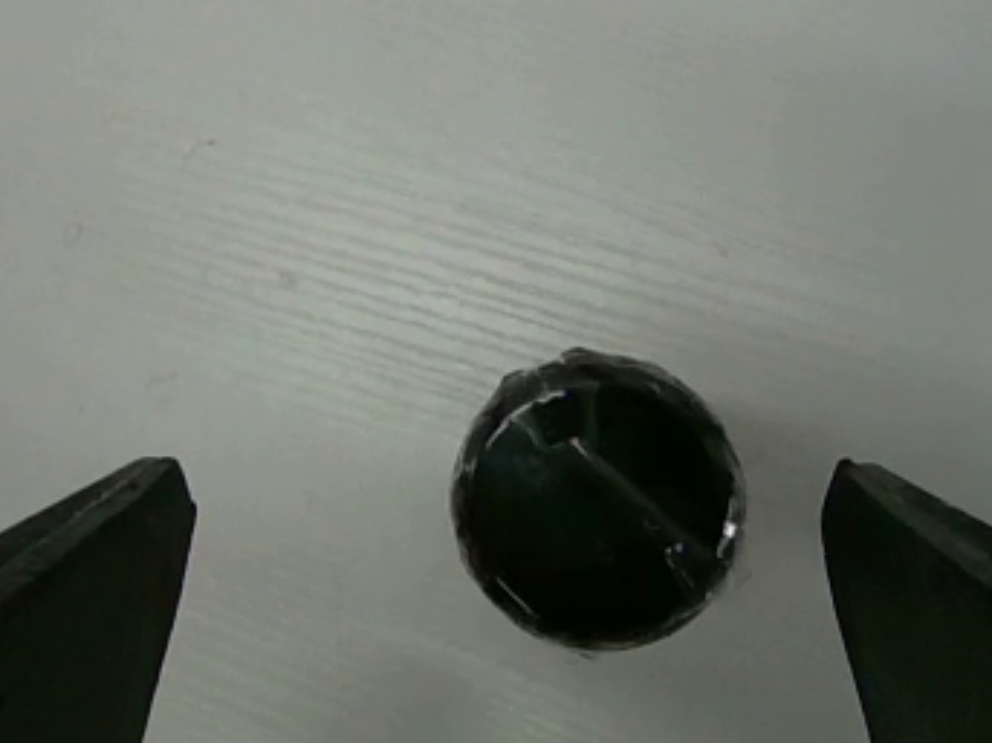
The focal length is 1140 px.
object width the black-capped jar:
4.0 centimeters.
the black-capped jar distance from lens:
15.5 centimeters.
